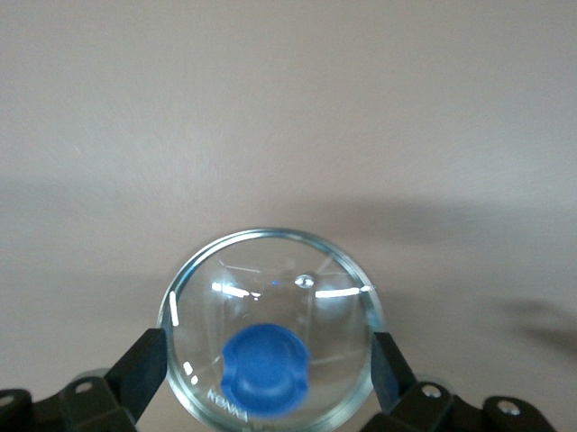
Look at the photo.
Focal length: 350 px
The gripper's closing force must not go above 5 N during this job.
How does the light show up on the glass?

It shows up as bright white streaks and spots reflected on the glass.

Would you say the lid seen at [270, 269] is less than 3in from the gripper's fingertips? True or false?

False.

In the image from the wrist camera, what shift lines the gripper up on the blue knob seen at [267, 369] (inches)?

left by 0.2, down by 1.3

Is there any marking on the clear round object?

Yes, there is small pale lettering near its lower left edge.

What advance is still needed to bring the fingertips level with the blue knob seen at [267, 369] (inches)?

1.8

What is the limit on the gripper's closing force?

The closing force is limited to 5 N.

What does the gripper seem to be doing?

Grasping or placing a glass lid

